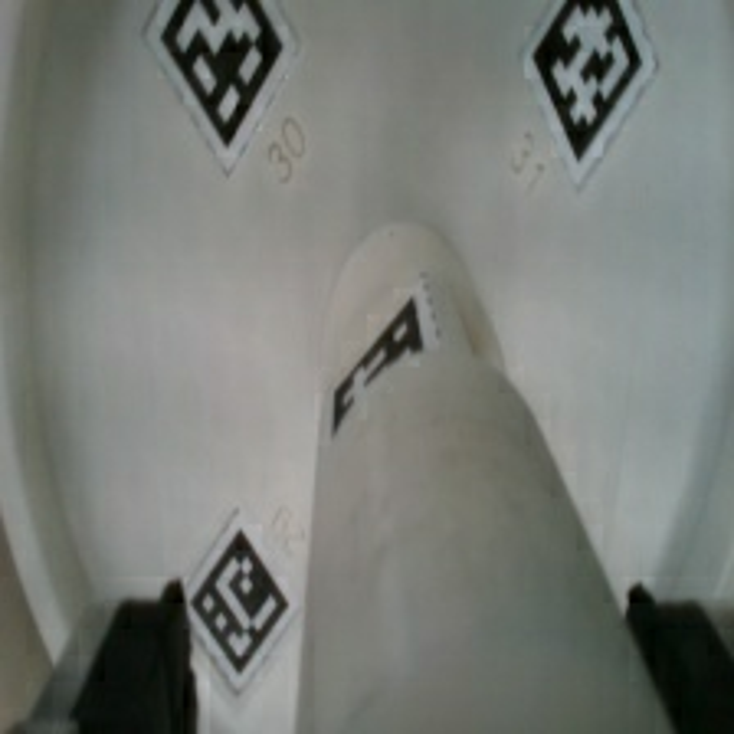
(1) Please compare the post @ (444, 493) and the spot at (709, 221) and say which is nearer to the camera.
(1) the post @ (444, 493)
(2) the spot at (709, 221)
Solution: (1) the post @ (444, 493)
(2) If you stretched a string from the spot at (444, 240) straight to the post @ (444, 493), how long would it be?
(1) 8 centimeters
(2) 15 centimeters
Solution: (1) 8 centimeters
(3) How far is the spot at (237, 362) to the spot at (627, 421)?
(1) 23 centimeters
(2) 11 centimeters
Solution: (2) 11 centimeters
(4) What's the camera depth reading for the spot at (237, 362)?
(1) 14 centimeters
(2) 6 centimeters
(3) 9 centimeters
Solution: (1) 14 centimeters
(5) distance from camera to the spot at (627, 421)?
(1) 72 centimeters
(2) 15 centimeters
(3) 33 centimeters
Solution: (2) 15 centimeters
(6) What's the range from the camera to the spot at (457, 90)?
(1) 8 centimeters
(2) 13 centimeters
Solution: (2) 13 centimeters
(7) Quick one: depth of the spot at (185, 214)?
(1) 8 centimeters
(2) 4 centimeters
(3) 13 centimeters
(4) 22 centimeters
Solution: (3) 13 centimeters
